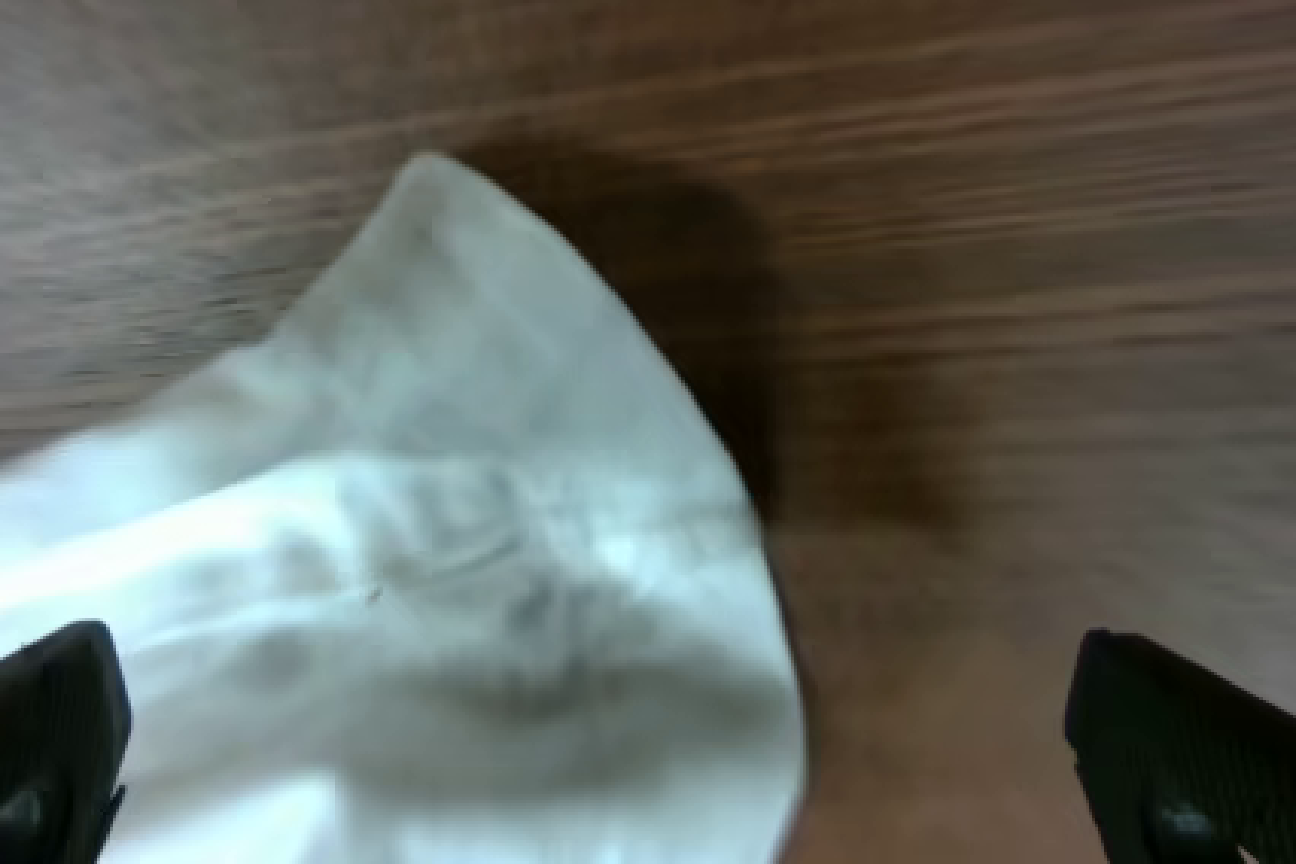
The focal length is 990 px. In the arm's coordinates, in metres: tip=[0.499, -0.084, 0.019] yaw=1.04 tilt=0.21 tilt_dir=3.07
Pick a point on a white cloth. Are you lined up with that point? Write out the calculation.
White cloth: pixel (400, 540)
Spot straight below the gripper: (635, 561)
Error right in the image ≈ -0.028 m
Error up in the image ≈ 0.001 m
Image right, in the arm's axes = (cos(yaw), sin(yaw)) = (cos(1.04), sin(1.04)) = (0.506, 0.862)
Image up, in the arm's axes = (-sin(yaw), cos(yaw)) = (-0.862, 0.506)
Move = error right × image right + error up × image up = -0.028 × (0.506, 0.862) + 0.001 × (-0.862, 0.506) = (-0.015, -0.024) m
Target = tip + move = (0.499, -0.084) + (-0.015, -0.024) = (0.484, -0.108) m
Distance to move = √((-0.015)² + (-0.024)²) = 0.028 m
Lined up (within 0.02 m)? 0.028 ≥ 0.02, so no
